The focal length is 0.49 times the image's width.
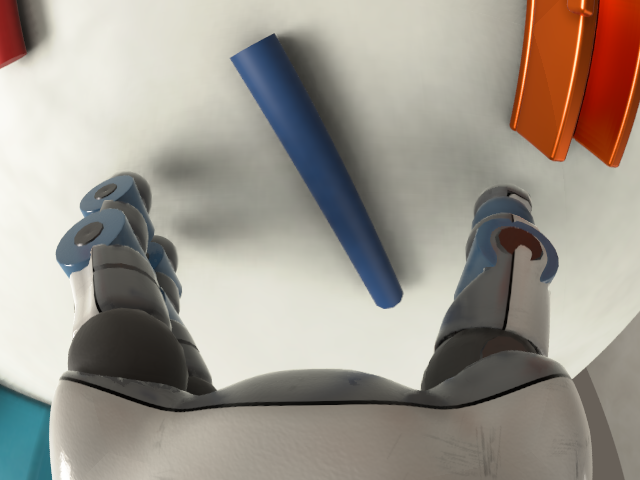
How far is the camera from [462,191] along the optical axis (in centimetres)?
12.6

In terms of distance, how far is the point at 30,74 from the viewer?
7.9cm

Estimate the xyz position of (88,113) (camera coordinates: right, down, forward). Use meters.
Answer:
(-0.094, -0.051, 0.096)

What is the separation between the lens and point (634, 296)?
0.657 feet

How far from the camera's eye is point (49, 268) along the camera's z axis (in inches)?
6.10

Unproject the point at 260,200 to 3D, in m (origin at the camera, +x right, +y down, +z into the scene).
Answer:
(-0.025, -0.016, 0.128)

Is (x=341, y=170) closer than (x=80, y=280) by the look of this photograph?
No

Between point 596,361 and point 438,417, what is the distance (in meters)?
3.56

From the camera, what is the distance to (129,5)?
0.07 m

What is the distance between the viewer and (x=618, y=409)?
160.7 centimetres

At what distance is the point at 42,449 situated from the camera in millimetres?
360

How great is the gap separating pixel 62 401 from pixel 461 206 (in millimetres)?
148

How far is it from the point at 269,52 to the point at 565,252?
19.3 centimetres

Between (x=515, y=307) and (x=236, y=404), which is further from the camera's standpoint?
(x=515, y=307)

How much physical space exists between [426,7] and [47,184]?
183 millimetres

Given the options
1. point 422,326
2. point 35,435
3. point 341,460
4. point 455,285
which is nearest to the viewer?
point 341,460

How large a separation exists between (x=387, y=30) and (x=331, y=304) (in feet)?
0.46

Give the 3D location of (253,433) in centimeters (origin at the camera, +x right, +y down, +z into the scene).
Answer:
(-0.7, 2.1, 3.0)

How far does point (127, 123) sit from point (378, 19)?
99mm

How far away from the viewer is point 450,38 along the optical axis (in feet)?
0.28

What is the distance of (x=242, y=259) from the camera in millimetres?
150

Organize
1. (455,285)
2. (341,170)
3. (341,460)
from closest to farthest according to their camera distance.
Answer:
1. (341,460)
2. (341,170)
3. (455,285)
